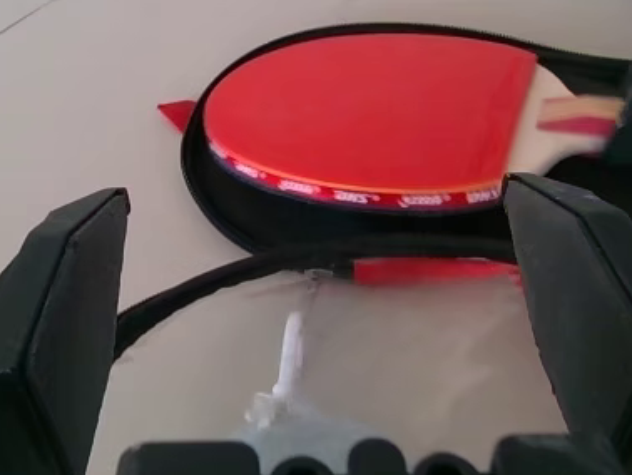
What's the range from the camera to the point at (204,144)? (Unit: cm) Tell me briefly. Roughly 32.7 cm.
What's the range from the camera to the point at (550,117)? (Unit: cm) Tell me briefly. Roughly 28.9 cm.
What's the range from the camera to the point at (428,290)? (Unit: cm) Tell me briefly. Roughly 26.7 cm.
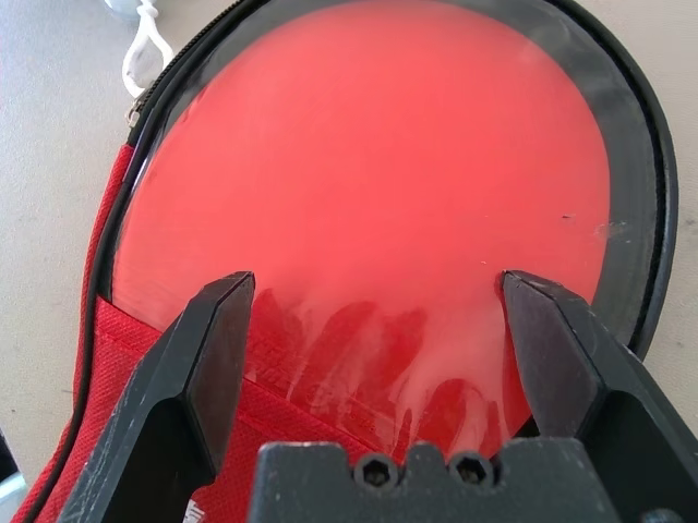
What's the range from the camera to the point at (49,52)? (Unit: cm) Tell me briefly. Roughly 19.4 cm.
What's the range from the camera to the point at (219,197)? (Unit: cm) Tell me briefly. Roughly 14.0 cm.
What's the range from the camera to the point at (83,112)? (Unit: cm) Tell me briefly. Roughly 18.0 cm.
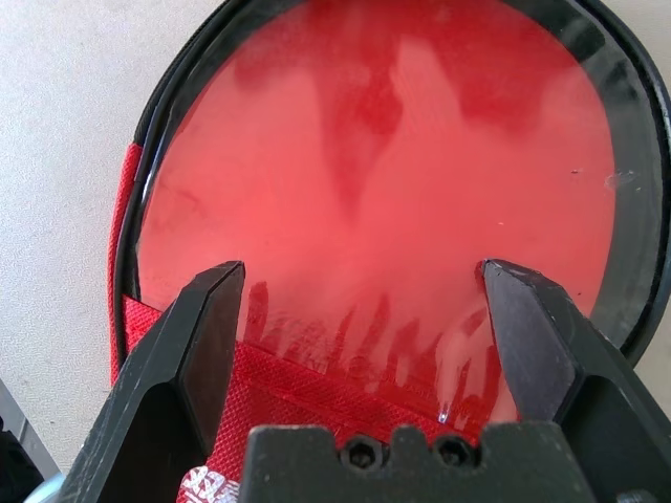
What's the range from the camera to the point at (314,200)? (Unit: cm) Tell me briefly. Roughly 13.6 cm.
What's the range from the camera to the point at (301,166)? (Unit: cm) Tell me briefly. Roughly 13.9 cm.
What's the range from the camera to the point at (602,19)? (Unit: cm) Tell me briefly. Roughly 13.1 cm.
